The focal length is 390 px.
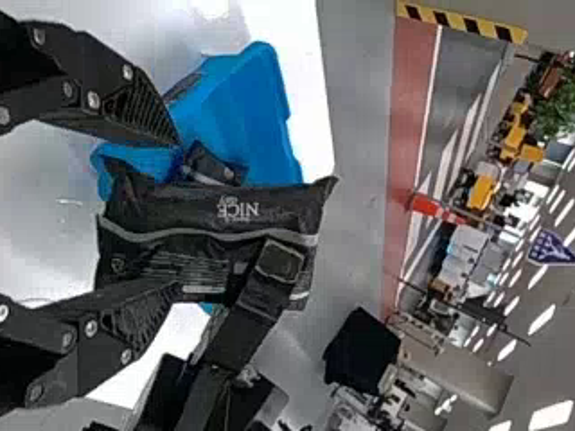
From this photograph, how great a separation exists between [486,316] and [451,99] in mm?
4459

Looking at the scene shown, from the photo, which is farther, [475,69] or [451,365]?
[451,365]

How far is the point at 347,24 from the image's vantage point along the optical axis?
6.910 ft

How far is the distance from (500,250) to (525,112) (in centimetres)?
343.0

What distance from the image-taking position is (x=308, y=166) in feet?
2.504

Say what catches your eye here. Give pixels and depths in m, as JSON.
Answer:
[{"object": "held packet", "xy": [212, 211], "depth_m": 0.217}]

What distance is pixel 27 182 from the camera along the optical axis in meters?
0.351

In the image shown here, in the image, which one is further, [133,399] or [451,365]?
[451,365]

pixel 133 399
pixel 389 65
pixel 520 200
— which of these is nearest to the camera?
pixel 133 399

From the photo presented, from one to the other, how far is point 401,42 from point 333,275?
6.963 feet

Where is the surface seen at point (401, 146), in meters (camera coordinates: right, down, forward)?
(1.129, -0.685, 3.784)

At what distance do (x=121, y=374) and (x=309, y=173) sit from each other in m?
0.472

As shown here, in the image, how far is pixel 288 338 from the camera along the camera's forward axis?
3466 mm

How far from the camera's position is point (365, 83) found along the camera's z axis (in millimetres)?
2579

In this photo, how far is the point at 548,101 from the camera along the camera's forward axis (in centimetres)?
901.3

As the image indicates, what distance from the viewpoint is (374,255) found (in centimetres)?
473.8

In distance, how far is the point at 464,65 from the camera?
4.426 metres

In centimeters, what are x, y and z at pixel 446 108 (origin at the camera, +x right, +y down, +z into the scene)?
(191.0, -128.6, 455.9)
